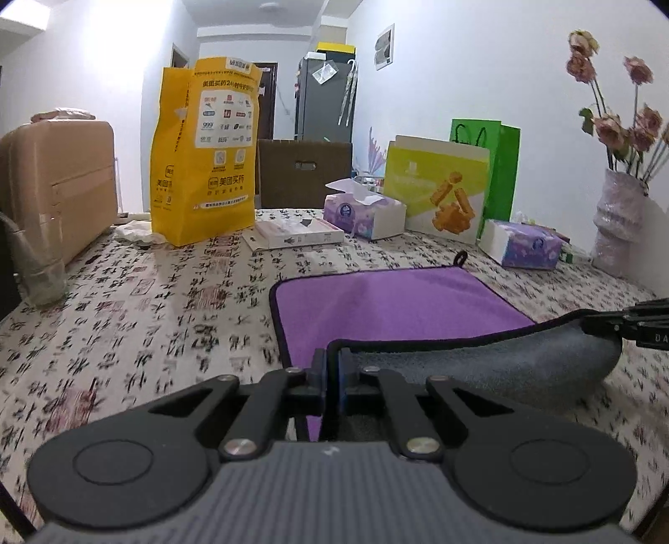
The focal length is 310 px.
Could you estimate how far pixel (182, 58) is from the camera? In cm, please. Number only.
286.7
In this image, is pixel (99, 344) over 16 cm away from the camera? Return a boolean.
true
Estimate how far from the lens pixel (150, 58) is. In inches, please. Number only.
77.0
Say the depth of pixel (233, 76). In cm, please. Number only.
39.8
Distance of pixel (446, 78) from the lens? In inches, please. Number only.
51.3
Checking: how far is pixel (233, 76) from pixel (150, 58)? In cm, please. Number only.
276.1
